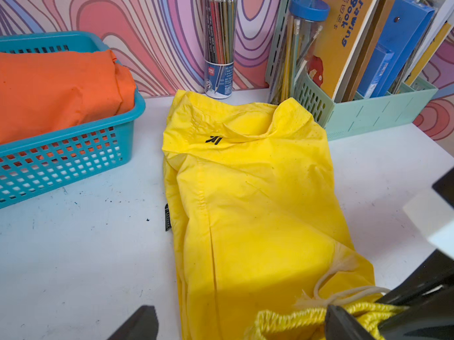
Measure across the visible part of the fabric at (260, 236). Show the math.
Physical span ≈ 26.3 cm
Endpoints: (174, 246), (346, 227)
Span in the image = sqrt((346 - 174)^2 + (246 - 227)^2) = 173 px
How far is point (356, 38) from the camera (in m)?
0.347
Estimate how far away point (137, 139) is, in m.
0.416
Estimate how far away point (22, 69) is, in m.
0.254
